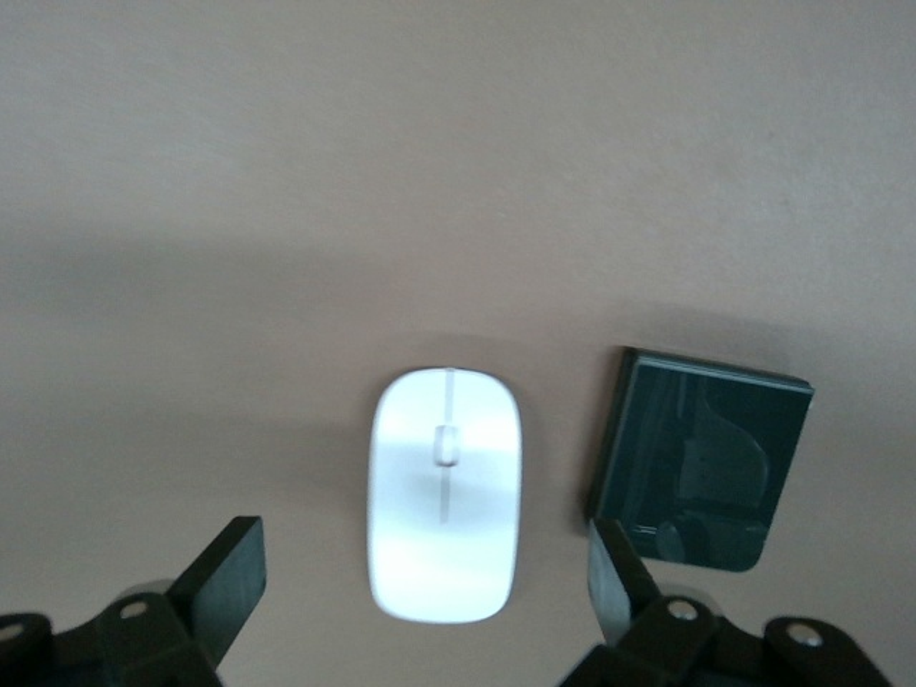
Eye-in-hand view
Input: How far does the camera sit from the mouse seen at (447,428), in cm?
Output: 20.5
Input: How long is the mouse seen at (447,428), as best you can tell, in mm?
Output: 105
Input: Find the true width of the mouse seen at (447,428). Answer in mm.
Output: 57
